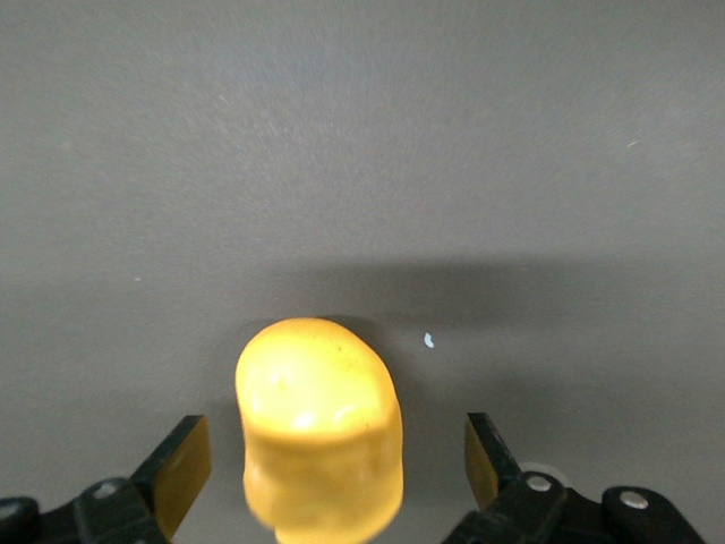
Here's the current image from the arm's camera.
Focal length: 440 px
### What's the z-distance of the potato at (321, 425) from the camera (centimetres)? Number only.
14.6

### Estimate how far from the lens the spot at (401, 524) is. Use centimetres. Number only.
20.4

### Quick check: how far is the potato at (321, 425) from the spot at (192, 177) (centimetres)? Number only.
11.3

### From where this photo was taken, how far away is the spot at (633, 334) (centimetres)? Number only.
19.2

